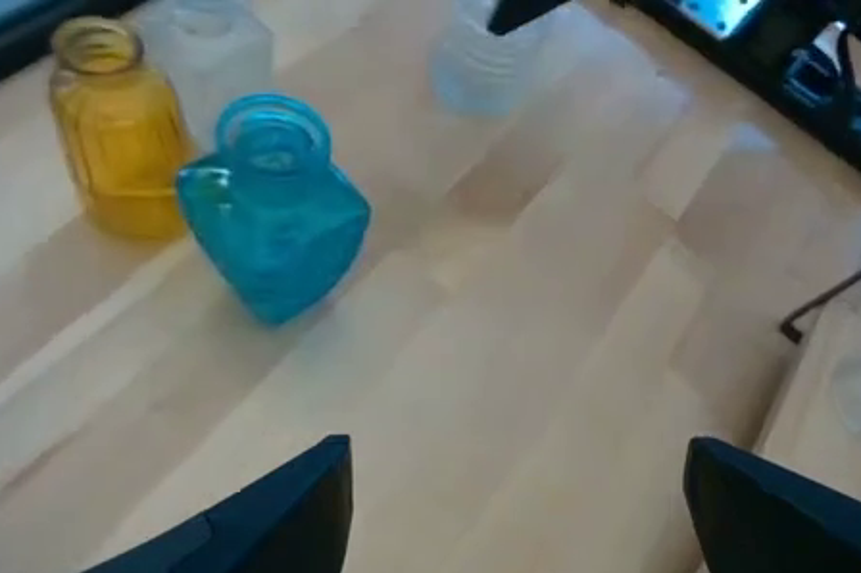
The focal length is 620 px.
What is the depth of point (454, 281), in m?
0.401
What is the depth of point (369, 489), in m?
0.336
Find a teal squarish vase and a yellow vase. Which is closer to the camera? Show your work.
Teal squarish vase: at (273, 204), depth ≈ 27.0 cm
Yellow vase: at (129, 147), depth ≈ 29.9 cm
Comparison: 27.0 < 29.9
Closer: teal squarish vase
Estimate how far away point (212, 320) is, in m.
0.349
